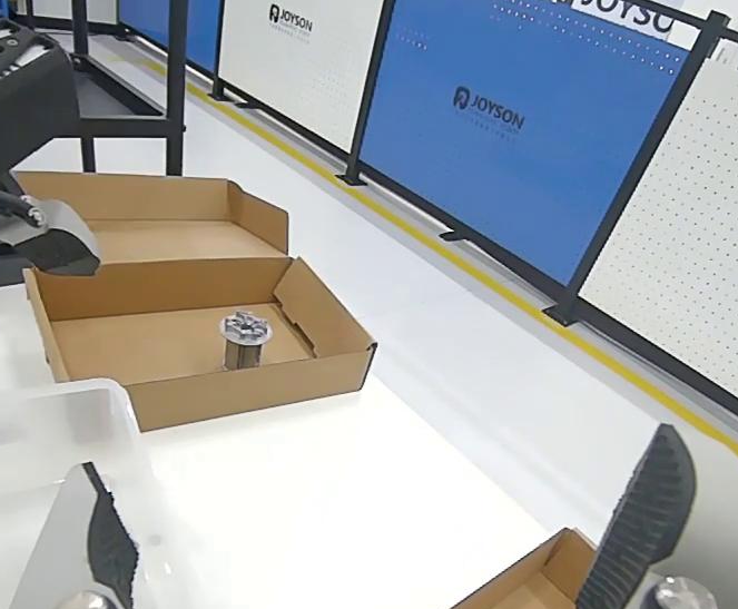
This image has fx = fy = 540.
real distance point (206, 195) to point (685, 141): 1.5 m.
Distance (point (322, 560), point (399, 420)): 0.2 m.
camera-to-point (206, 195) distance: 0.9 m.
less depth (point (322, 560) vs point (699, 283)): Point (322, 560).
